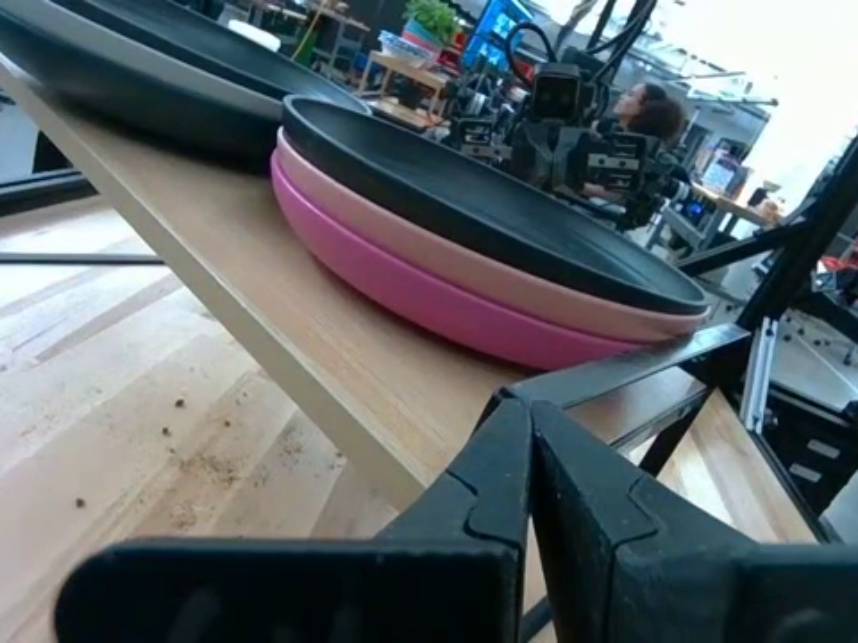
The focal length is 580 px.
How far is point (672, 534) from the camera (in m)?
0.059
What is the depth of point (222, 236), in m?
0.219
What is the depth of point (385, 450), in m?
0.147
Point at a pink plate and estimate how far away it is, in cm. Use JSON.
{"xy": [551, 302], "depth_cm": 19.1}
